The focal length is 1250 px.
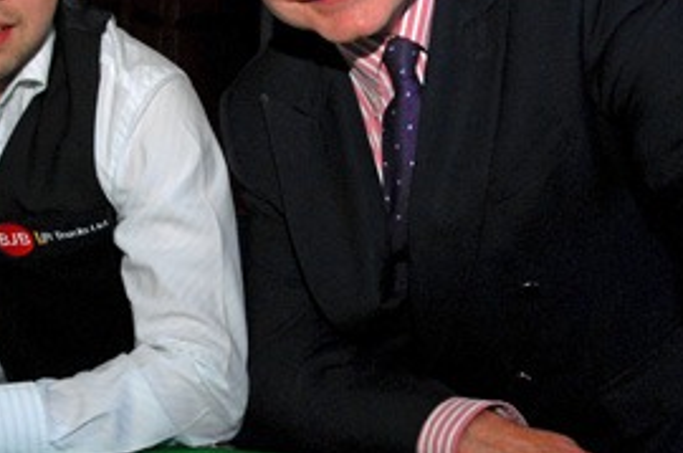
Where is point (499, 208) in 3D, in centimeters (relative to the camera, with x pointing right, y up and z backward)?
(20, 2, -164)

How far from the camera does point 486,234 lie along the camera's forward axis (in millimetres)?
1649

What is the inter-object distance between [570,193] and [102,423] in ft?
2.20

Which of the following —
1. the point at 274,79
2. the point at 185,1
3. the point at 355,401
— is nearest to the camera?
the point at 355,401

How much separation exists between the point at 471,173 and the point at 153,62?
1.97 feet

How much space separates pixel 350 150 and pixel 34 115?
521mm

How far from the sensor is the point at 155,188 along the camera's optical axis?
1.81m

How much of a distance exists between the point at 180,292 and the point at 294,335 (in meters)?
0.18

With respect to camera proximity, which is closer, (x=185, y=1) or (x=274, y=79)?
(x=274, y=79)

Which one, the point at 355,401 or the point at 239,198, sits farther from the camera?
the point at 239,198

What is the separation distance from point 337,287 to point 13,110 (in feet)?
2.00

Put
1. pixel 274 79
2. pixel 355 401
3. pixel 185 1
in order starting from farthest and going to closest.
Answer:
pixel 185 1 > pixel 274 79 > pixel 355 401

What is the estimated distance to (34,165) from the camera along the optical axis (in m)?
1.87

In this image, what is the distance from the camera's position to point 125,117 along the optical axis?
187 cm

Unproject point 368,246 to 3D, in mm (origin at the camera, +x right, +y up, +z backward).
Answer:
(35, -27, -1682)

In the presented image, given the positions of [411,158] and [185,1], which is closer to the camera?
[411,158]

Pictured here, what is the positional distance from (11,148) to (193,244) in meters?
0.35

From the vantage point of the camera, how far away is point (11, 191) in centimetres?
187

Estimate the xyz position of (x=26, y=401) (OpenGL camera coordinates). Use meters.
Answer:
(-0.39, -0.22, -1.52)

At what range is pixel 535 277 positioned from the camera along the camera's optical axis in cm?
168

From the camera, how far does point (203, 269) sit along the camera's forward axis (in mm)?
1768

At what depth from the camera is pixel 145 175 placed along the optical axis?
1825 millimetres

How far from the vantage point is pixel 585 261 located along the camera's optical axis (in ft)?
5.55
